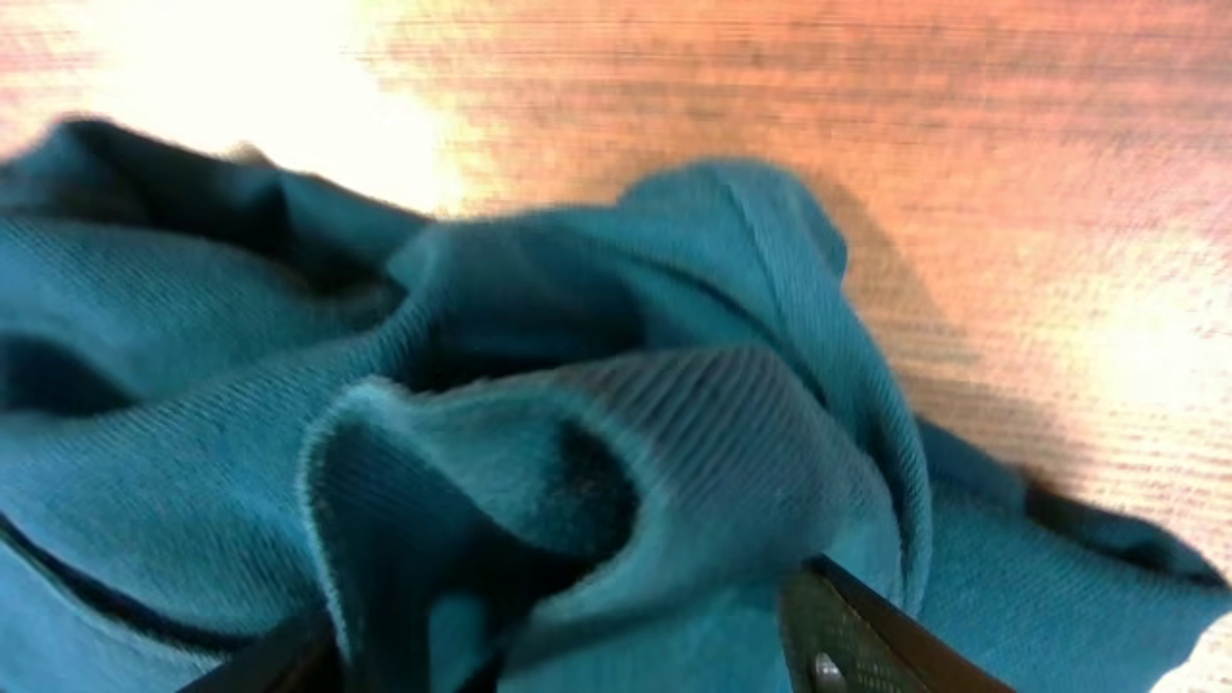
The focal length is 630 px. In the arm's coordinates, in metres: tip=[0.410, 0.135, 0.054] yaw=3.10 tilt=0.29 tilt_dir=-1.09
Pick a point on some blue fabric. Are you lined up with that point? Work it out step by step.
Blue fabric: at (507, 434)
Going straight down, the gripper lands at: (608, 574)
Gap right in the image ~ -0.011 m
Gap up in the image ~ 0.027 m
Image right, in the arm's axes = (cos(yaw), sin(yaw)) = (cos(3.10), sin(3.10)) = (-0.999, 0.042)
Image up, in the arm's axes = (-sin(yaw), cos(yaw)) = (-0.042, -0.999)
Move = gap right * image right + gap up * image up = -0.011 * (-0.999, 0.042) + 0.027 * (-0.042, -0.999) = (0.010, -0.027) m
Target = tip + move = (0.410, 0.135) + (0.010, -0.027) = (0.420, 0.108) m
Distance to move = sqrt(0.010**2 + (-0.027)**2) = 0.029 m
Lined up (within 0.02 m)? 0.029 >= 0.02, so no
